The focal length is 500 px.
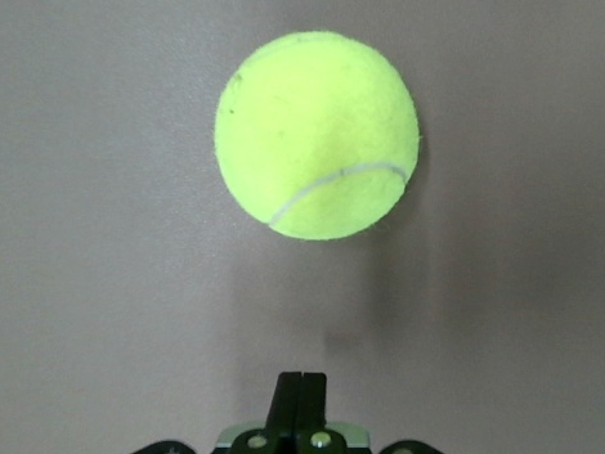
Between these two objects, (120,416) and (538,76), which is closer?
(538,76)

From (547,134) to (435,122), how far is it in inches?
1.69

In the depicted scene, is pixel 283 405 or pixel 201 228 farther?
pixel 201 228

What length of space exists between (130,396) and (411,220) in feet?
0.425

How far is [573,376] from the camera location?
19.1cm

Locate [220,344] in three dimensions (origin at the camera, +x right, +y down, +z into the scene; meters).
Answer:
(-0.031, 0.045, 0.197)

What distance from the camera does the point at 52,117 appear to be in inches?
7.50

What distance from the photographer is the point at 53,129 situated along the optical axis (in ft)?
0.627

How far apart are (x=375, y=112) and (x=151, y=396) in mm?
141

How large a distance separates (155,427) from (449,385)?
11.8 centimetres

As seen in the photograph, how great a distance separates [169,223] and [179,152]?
27mm

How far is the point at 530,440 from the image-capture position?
0.195m

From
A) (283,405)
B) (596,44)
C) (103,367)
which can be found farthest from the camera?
(103,367)

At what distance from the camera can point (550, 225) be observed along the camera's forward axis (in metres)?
0.185

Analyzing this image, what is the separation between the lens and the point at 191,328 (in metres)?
0.197

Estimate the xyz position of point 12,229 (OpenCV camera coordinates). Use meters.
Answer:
(-0.111, 0.001, 0.196)

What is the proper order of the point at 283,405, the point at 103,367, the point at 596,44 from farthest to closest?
1. the point at 103,367
2. the point at 596,44
3. the point at 283,405

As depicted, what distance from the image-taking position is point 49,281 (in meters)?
0.198

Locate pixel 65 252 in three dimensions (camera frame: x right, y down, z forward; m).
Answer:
(-0.091, 0.010, 0.196)

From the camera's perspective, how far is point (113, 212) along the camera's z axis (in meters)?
0.193

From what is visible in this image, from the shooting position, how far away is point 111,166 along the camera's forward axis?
0.628 ft

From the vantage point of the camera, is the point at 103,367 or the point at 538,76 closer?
the point at 538,76

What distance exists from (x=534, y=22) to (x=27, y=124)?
0.193 m
